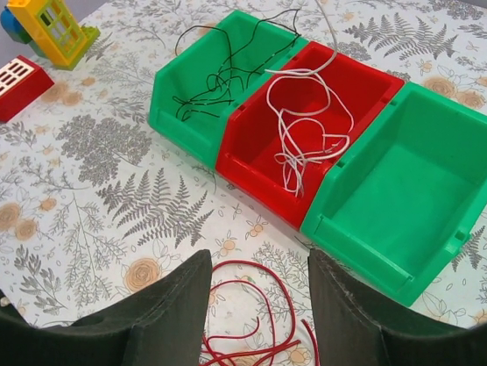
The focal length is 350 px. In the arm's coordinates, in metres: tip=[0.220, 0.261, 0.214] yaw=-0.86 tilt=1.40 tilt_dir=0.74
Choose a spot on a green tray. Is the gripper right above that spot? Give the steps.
Green tray: at (395, 210)
Spot straight below the gripper: (290, 338)
Gap right in the picture ~ 0.115 m
Gap up in the picture ~ 0.129 m
Picture right, in the arm's axes = (cos(yaw), sin(yaw)) = (cos(-0.86), sin(-0.86)) = (0.652, -0.758)
Picture up, in the arm's axes = (-sin(yaw), cos(yaw)) = (0.758, 0.652)
Move = gap right * picture right + gap up * picture up = 0.115 * (0.652, -0.758) + 0.129 * (0.758, 0.652) = (0.173, -0.003) m
Target = tip + move = (0.220, 0.261) + (0.173, -0.003) = (0.393, 0.258) m
Length of the move = sqrt(0.173**2 + (-0.003)**2) = 0.173 m
Lined up (within 0.02 m)? 0.173 >= 0.02, so no
